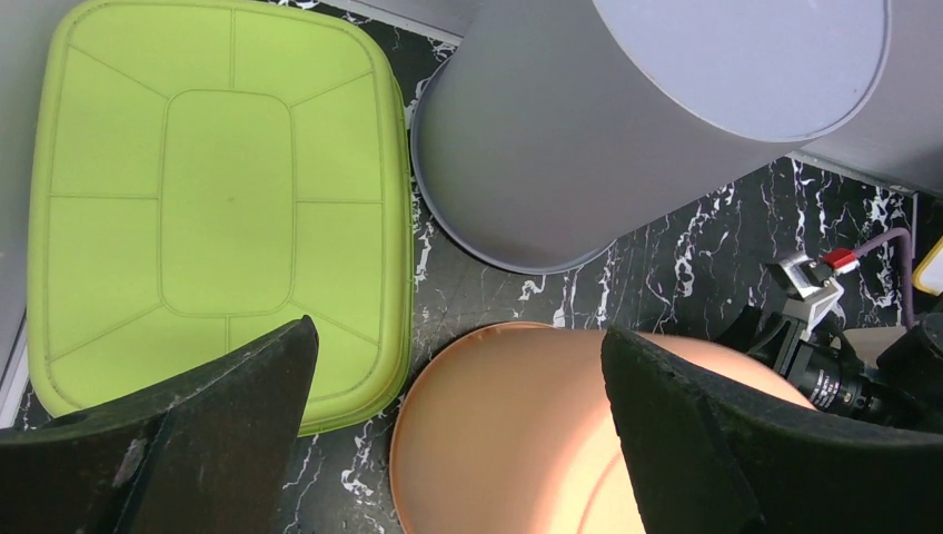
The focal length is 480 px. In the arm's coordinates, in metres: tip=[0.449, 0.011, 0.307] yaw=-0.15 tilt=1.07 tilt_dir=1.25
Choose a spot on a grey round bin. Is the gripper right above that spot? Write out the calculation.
Grey round bin: pixel (607, 105)
Where the gripper would land: (378, 345)
Gap right in the image ≈ 0.087 m
Gap up in the image ≈ 0.112 m
Image right, in the arm's axes = (cos(yaw), sin(yaw)) = (cos(-0.15), sin(-0.15)) = (0.989, -0.149)
Image up, in the arm's axes = (-sin(yaw), cos(yaw)) = (0.149, 0.989)
Move = gap right × image right + gap up × image up = 0.087 × (0.989, -0.149) + 0.112 × (0.149, 0.989) = (0.103, 0.098) m
Target = tip + move = (0.449, 0.011) + (0.103, 0.098) = (0.552, 0.109) m
Distance to move = √(0.103² + 0.098²) = 0.142 m
Lined up (within 0.02 m)? 0.142 ≥ 0.02, so no
